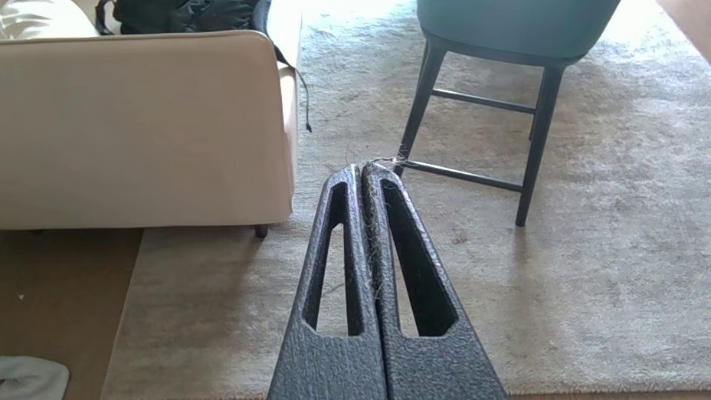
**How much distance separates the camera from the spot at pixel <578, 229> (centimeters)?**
approx. 142.6 centimeters

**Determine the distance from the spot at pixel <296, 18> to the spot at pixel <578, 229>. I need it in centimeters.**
approx. 98.4 centimeters

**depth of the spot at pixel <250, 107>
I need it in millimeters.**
approx. 936 millimeters

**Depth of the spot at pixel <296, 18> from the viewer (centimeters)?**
approx. 135.1 centimeters

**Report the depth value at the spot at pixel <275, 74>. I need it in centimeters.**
approx. 90.4 centimeters

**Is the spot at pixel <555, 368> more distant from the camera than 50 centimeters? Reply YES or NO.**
YES

